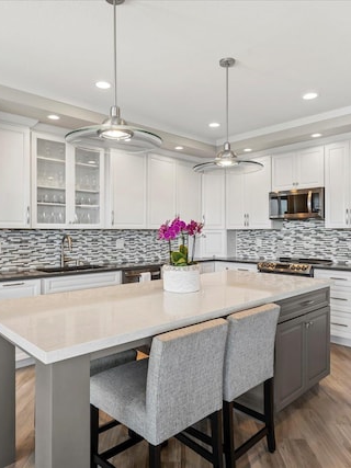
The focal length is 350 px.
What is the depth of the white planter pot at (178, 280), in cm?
232.2
